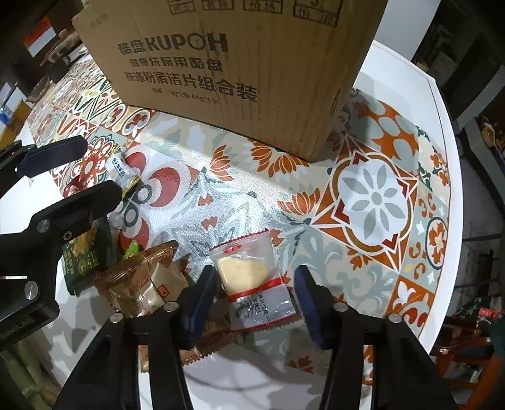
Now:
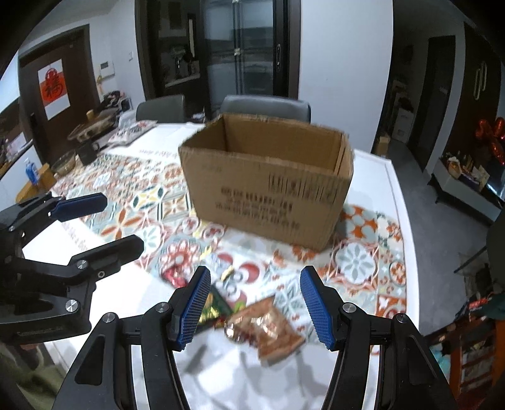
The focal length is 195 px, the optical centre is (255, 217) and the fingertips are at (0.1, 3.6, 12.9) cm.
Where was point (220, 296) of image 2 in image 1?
[110, 229]
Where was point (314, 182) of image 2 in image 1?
out of view
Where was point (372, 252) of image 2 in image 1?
[407, 188]
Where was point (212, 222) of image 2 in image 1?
[140, 107]
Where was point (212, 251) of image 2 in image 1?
[125, 150]
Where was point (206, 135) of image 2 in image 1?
out of view
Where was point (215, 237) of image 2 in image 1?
[135, 128]
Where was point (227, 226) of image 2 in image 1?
[156, 110]
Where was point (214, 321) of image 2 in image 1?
[94, 274]
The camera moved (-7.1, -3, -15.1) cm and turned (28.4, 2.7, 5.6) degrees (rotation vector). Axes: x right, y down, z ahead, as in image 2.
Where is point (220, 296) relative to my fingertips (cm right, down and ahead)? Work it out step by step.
Same point in image 1: (110, 229)
Lens distortion: too large to triangulate
Depth by eye ≈ 24.4 cm
Right of the camera ≈ -4.7 cm
Down from the camera ≈ 10.7 cm
Offset = (right, down, depth) − fingertips = (-4.7, 10.7, 24.4) − (0.1, 3.6, 12.9) = (-4.8, 7.1, 11.5) cm
Between the fingers? no
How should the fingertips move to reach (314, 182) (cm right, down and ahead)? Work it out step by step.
Same point in image 1: out of view, so can't triangulate
Depth by eye ≈ 20.9 cm
Right of the camera ≈ 6.6 cm
Down from the camera ≈ -3.9 cm
Offset = (right, down, depth) − fingertips = (6.6, -3.9, 20.9) − (0.1, 3.6, 12.9) = (6.5, -7.5, 8.0) cm
Between the fingers? no
